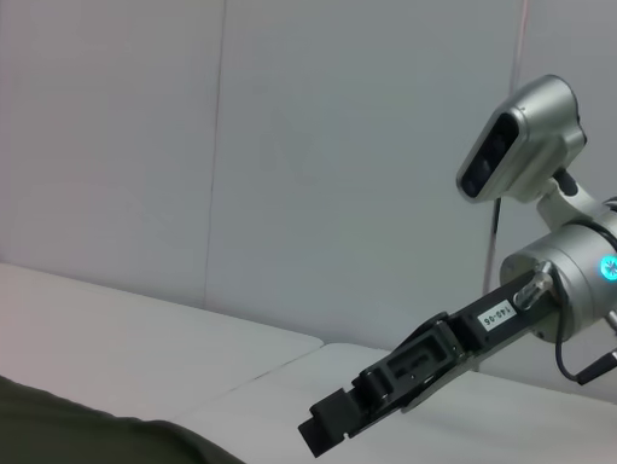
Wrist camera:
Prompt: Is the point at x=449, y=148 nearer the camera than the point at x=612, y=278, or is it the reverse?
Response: The point at x=612, y=278.

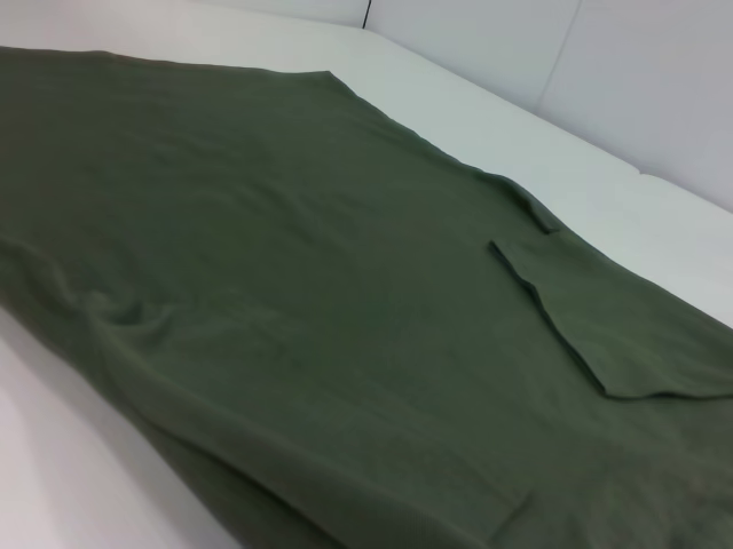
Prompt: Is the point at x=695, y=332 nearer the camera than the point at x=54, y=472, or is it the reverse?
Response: The point at x=54, y=472.

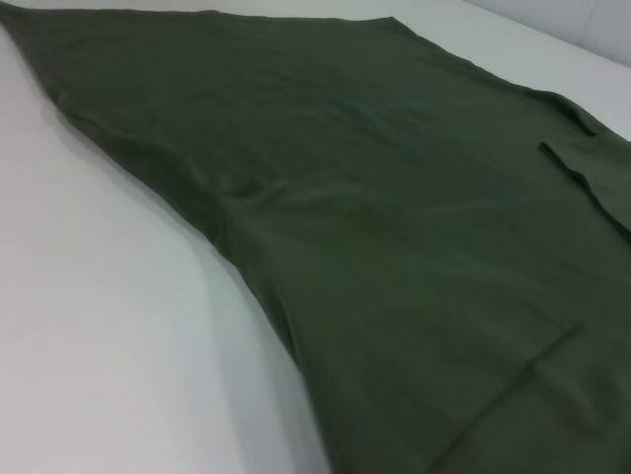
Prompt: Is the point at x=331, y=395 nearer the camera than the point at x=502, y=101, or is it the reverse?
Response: The point at x=331, y=395.

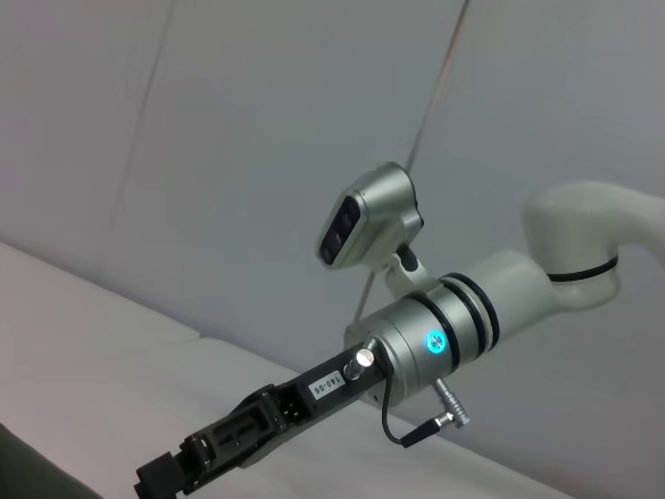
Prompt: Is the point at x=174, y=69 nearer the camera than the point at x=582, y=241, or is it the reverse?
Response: The point at x=582, y=241.

